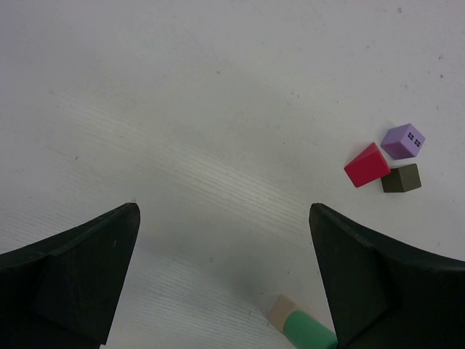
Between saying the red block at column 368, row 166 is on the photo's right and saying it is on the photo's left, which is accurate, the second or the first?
the first
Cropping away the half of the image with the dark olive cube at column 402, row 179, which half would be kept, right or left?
left
